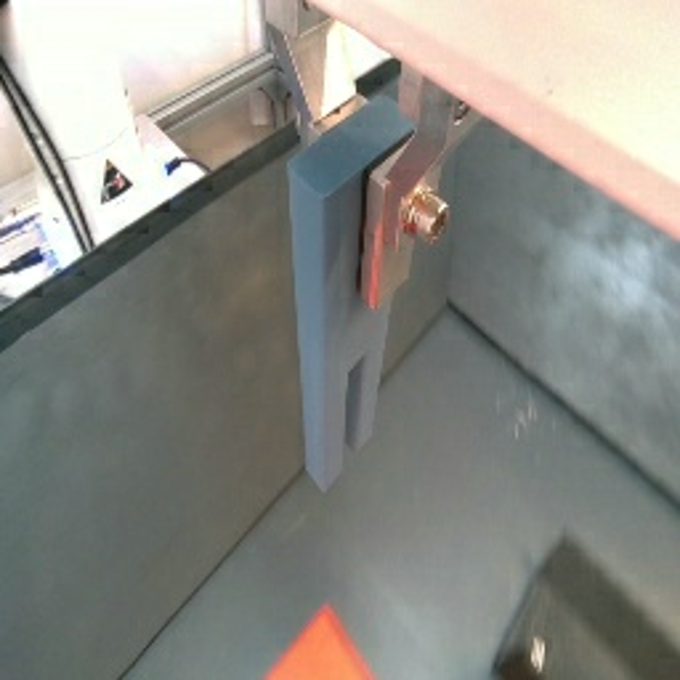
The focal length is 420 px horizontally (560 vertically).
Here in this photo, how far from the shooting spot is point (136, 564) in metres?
0.34

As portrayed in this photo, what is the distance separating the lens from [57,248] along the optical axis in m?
0.47

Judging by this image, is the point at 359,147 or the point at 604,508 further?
the point at 604,508

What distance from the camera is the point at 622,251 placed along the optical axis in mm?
421

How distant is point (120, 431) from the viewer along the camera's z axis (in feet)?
1.07

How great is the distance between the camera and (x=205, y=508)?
36.5 cm

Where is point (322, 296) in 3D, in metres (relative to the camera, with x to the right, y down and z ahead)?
(-0.003, -0.012, 0.141)

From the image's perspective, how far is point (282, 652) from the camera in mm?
347

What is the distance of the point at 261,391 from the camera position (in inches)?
15.38

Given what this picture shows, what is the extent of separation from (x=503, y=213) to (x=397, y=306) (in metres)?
0.15

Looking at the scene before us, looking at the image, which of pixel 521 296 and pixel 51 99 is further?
pixel 521 296

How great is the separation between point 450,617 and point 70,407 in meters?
0.34

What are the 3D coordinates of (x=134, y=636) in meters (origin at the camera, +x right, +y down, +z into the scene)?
(-0.162, 0.180, 0.337)

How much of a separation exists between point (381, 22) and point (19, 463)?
330 millimetres

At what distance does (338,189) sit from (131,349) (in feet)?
0.89

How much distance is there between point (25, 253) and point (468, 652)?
580mm

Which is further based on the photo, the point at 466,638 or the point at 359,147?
the point at 466,638

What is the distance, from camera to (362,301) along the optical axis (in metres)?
0.16

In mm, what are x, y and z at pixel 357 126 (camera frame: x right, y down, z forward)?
(8, -50, 127)

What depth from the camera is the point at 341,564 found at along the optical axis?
38.1cm

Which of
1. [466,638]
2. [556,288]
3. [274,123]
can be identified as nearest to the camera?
[466,638]

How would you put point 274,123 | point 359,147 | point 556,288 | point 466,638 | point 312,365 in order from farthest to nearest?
1. point 274,123
2. point 556,288
3. point 466,638
4. point 312,365
5. point 359,147

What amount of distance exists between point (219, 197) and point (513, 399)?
13.82 inches
